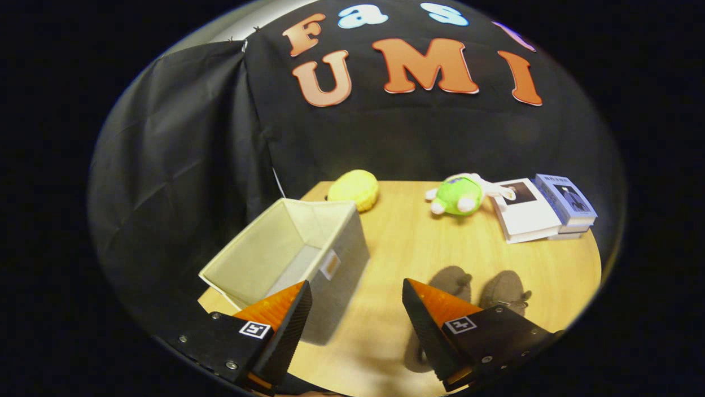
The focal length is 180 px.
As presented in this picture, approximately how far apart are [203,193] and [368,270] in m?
0.822

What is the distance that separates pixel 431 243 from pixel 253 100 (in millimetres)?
1192

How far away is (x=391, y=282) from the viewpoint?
1.097 feet

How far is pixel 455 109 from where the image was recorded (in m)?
0.537

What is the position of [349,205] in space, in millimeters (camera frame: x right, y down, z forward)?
(-6, 13, 319)

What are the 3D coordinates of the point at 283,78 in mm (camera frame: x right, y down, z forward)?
(-371, -748, 742)

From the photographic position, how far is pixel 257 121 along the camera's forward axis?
88.8 centimetres

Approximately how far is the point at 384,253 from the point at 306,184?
780 mm

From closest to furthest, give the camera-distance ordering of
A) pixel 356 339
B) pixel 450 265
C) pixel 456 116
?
pixel 356 339 → pixel 450 265 → pixel 456 116

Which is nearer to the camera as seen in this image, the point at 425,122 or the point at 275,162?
the point at 425,122

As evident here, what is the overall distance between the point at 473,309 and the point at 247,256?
1.229 ft

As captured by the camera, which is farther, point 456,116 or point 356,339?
point 456,116

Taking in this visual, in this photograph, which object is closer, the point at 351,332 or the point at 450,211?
the point at 351,332

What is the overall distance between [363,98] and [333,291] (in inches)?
30.38

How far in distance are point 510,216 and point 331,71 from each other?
3.021 ft

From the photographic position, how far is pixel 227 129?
77.1cm

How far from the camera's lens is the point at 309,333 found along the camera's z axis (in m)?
0.181

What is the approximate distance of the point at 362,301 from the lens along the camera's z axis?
0.993 ft

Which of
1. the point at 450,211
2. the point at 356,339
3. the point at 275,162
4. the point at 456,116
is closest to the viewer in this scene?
the point at 356,339

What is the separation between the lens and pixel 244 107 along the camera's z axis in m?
0.789

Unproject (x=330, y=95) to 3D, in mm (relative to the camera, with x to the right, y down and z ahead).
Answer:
(-101, -538, 719)

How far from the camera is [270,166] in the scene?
1.020 meters

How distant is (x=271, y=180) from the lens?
1.019 m
